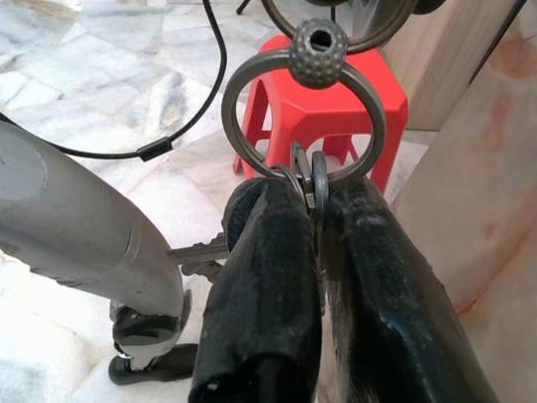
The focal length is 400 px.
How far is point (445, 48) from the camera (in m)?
1.118
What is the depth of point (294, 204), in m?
0.076
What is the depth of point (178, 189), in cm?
102.5
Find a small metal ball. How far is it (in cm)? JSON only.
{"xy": [318, 54], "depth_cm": 7.1}
